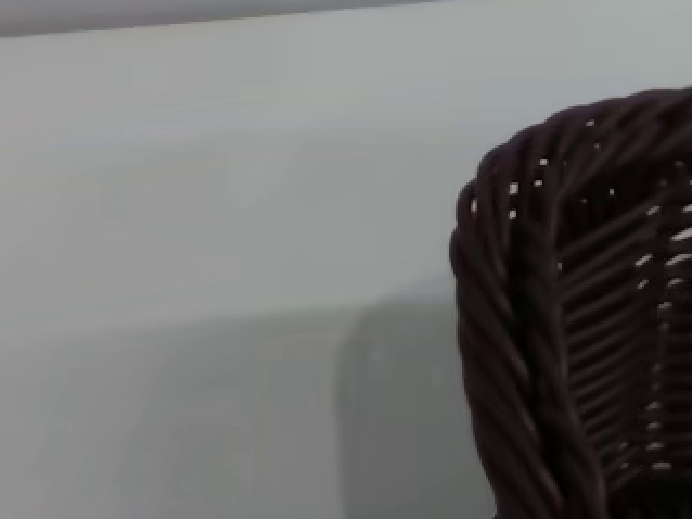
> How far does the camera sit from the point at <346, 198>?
39.0 centimetres
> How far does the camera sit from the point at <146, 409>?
33.3 centimetres
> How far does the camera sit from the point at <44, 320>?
35.1 centimetres
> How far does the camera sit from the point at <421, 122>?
41.4 centimetres
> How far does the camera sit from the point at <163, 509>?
31.3 centimetres
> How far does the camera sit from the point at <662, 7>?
45.9 centimetres
